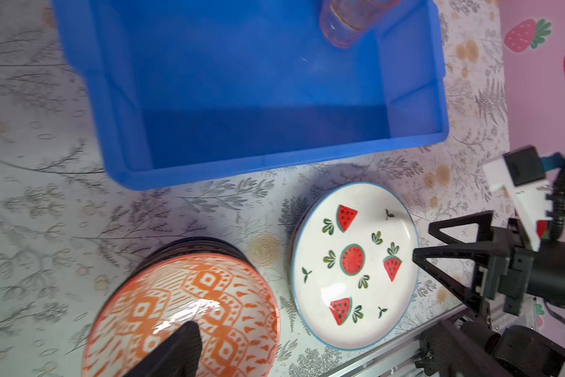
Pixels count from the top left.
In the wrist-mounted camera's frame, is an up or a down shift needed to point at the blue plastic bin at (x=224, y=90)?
Up.

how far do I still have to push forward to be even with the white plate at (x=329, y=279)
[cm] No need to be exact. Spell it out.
Eighteen centimetres.

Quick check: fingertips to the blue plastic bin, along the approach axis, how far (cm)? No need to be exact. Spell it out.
Twenty-four centimetres.

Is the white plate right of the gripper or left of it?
Right.

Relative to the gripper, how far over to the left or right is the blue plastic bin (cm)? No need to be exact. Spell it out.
Left eleven centimetres.

